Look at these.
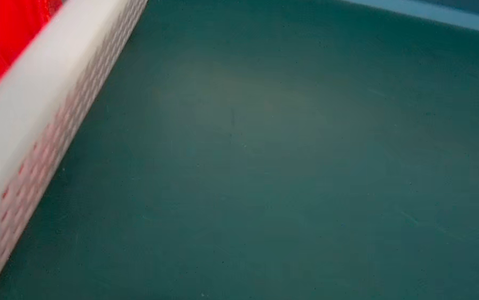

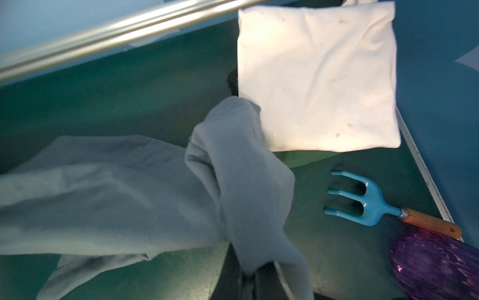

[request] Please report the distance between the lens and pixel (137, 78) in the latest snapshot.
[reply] 38.6 centimetres
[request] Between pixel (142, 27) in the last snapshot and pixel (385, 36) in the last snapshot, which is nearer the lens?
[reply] pixel (385, 36) in the last snapshot
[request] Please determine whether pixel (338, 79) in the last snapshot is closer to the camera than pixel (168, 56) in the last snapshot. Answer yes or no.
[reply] yes
